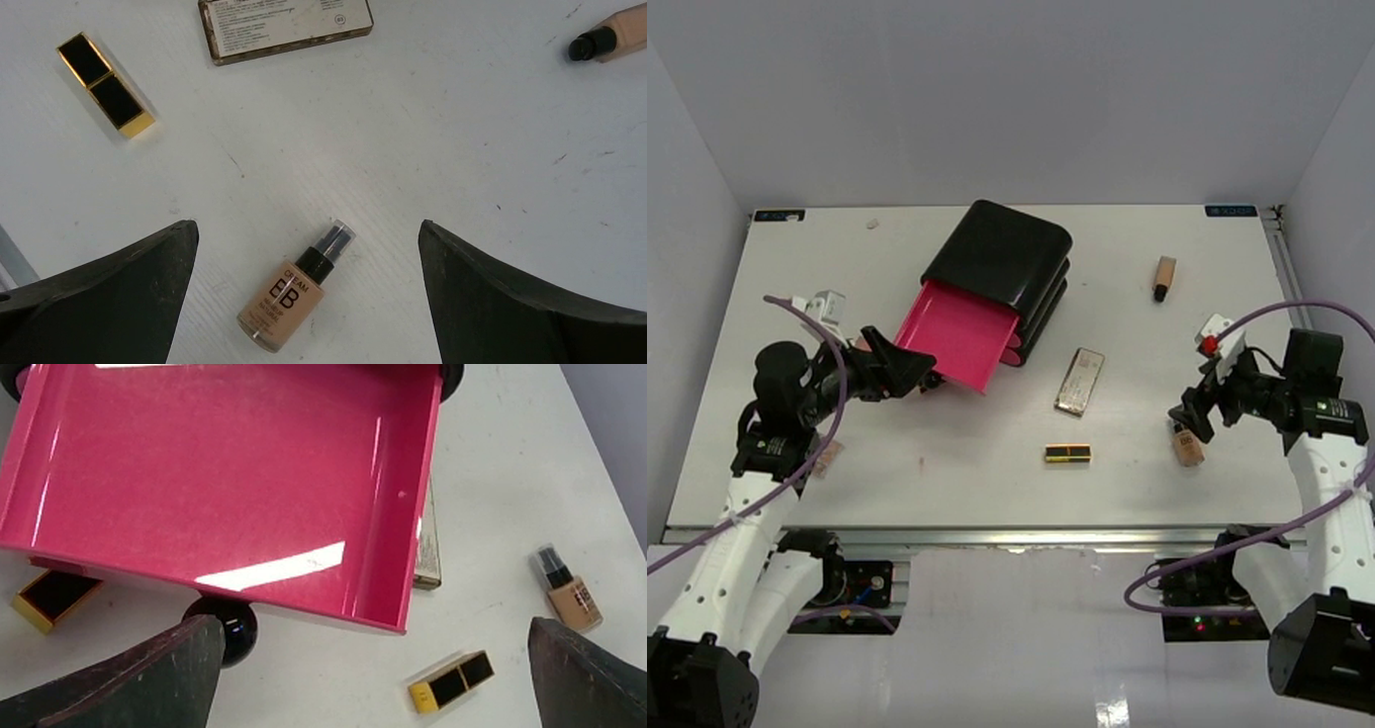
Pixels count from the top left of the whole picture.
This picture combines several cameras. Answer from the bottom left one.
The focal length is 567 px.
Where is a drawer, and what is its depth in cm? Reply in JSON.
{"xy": [216, 447], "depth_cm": 25.3}
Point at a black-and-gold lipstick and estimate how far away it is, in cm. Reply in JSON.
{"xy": [449, 682], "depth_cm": 42.8}
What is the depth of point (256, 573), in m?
0.261
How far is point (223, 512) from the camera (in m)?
0.253
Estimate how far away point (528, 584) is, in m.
0.572
